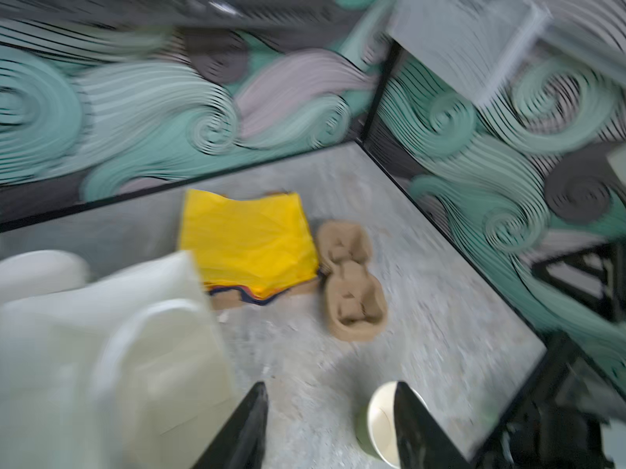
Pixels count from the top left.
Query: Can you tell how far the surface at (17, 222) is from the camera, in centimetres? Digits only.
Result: 50.6
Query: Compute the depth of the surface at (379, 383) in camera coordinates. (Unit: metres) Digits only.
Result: 0.438
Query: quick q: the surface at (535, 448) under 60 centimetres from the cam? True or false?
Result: true
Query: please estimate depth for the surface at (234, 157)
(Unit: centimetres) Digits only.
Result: 70.2
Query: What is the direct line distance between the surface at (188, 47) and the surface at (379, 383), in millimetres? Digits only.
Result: 646
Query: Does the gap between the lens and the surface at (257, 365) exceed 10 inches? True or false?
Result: true
